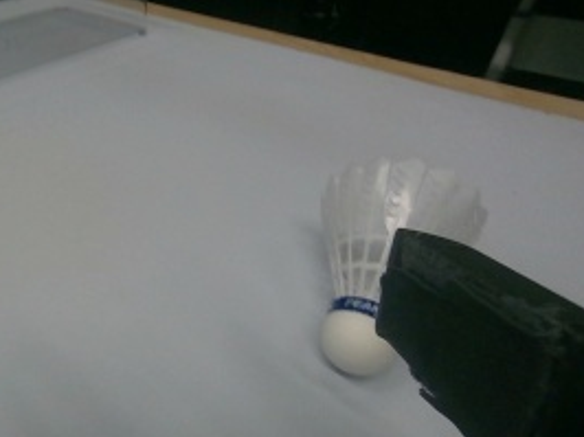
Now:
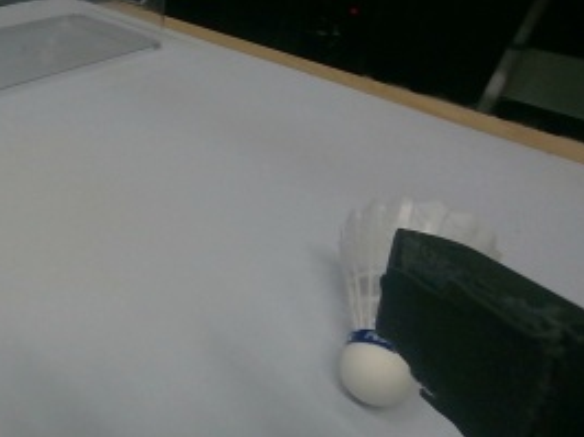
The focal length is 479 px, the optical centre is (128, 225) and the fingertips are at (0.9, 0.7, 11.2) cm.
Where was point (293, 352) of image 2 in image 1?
[274, 325]
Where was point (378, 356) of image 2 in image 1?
[359, 323]
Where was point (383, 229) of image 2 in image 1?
[361, 192]
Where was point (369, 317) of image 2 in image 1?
[351, 284]
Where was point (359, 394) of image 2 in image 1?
[341, 364]
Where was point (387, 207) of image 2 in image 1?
[365, 169]
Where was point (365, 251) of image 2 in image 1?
[344, 216]
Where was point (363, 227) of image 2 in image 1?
[342, 192]
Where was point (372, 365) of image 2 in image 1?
[352, 334]
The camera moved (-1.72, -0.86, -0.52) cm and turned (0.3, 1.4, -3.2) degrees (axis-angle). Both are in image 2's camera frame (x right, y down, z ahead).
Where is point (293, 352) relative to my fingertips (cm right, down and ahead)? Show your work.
In image 1: (274, 325)
Lens distortion: small
Without the rotation = (274, 325) rotated by (-0.3, -1.4, 3.2) degrees = (256, 335)
Disparity in x = 256 - 293 = -37 px
Pixels from centre = 256 - 128 = 128 px
Depth = (focal length * move right - pixels from centre * move ahead) / disparity = (479 * (-1.72) - 128 * (-0.52)) / (-37) = (-823.88 - (-66.56)) / (-37) = -757.32 / (-37) = 20.5 cm
Right of the camera = (x - centre x) * depth / focal length = (293 - 128) * 20.5 / 479 = 7.1 cm
Down from the camera = (y - centre y) * depth / focal length = (352 - 225) * 20.5 / 479 = 5.4 cm
From the fingertips = (right, down, depth) - fingertips = (7.1, 5.4, 20.5) - (0.9, 0.7, 11.2) = (6.2, 4.7, 9.3) cm
Between the fingers? no
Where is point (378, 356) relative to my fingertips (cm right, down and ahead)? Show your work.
In image 1: (359, 323)
Lens distortion: small
Without the rotation = (359, 323) rotated by (-0.3, -1.4, 3.2) degrees = (339, 337)
Disparity in x = 339 - 378 = -39 px
Pixels from centre = 339 - 128 = 211 px
Depth = (focal length * move right - pixels from centre * move ahead) / disparity = (479 * (-1.72) - 211 * (-0.52)) / (-39) = (-823.88 - (-109.72)) / (-39) = -714.16 / (-39) = 18.3 cm
Right of the camera = (x - centre x) * depth / focal length = (378 - 128) * 18.3 / 479 = 9.6 cm
Down from the camera = (y - centre y) * depth / focal length = (356 - 225) * 18.3 / 479 = 5.0 cm
From the fingertips = (right, down, depth) - fingertips = (9.6, 5.0, 18.3) - (0.9, 0.7, 11.2) = (8.7, 4.3, 7.1) cm
Between the fingers? no
